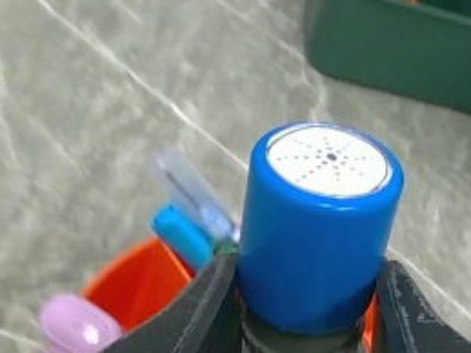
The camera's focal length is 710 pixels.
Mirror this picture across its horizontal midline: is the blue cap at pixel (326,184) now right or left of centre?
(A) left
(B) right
(B) right
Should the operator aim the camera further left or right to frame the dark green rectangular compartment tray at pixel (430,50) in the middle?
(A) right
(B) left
(A) right
